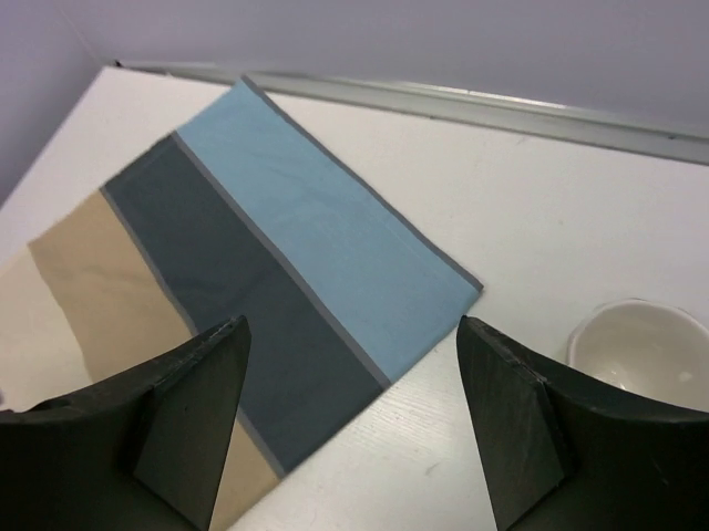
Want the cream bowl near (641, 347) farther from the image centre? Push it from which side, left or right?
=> left
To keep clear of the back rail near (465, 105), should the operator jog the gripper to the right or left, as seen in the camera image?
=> left
